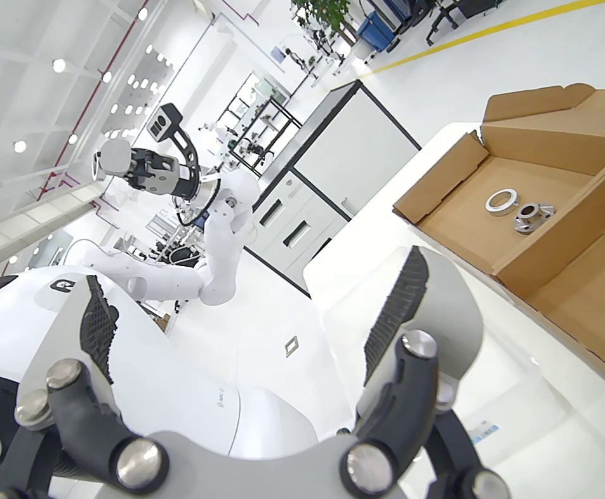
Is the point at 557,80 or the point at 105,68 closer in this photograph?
the point at 557,80

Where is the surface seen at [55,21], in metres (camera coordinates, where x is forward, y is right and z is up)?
(3.581, -3.277, 3.083)

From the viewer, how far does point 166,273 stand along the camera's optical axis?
2.100ft

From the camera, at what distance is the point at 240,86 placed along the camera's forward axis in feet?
18.781

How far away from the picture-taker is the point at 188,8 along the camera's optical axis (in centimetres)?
538.4

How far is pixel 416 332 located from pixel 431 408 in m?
0.018

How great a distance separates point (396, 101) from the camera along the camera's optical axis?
339.3 cm

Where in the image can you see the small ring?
(501, 200)

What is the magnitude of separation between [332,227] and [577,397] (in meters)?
0.944

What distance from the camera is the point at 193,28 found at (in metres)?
5.451

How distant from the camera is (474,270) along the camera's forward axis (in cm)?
48.7

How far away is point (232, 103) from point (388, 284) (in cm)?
590.5

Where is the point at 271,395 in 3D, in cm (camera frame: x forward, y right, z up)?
(56.8, -6.2, -28.0)

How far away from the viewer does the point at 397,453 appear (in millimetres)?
60

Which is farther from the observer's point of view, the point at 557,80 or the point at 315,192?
the point at 557,80

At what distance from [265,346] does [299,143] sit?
1.840 m

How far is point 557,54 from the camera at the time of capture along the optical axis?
6.101 ft

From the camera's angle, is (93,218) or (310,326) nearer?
(310,326)
